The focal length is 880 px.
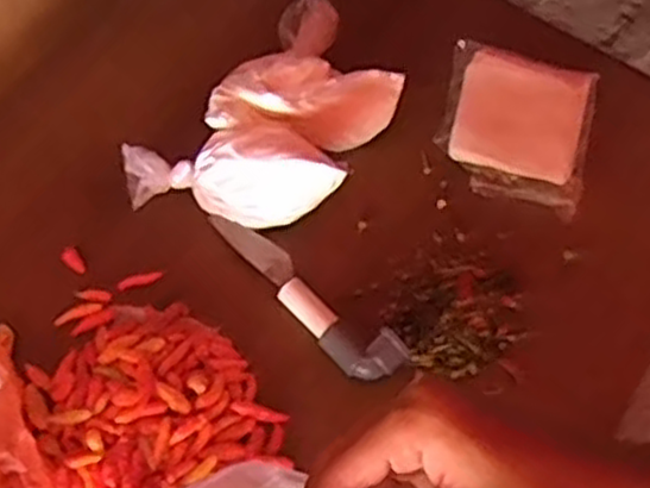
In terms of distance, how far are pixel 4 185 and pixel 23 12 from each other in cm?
20.1

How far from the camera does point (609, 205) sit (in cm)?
76.3

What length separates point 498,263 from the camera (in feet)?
2.403

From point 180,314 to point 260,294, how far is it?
0.068 meters

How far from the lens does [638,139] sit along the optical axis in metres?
0.785

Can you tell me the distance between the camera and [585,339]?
0.730 meters

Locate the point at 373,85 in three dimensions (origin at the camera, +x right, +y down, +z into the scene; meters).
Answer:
(0.042, -0.136, 0.756)

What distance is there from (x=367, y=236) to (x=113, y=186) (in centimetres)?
22.5

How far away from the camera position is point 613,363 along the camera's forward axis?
72.7cm

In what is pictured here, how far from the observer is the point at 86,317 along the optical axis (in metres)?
0.717

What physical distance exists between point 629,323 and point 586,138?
0.164m

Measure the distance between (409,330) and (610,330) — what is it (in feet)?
0.561

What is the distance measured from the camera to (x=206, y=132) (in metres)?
0.740

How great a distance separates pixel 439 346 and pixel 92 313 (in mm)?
283

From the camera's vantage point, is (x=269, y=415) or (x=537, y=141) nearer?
(x=269, y=415)

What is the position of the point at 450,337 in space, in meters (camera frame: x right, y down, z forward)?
(0.100, 0.074, 0.702)

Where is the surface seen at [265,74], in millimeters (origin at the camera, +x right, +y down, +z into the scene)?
(-51, -145, 753)

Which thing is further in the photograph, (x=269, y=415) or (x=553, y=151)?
(x=553, y=151)

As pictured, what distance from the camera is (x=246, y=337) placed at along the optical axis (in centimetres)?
71.4

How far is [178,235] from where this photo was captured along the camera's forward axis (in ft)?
2.437

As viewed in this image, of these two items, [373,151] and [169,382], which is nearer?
[169,382]
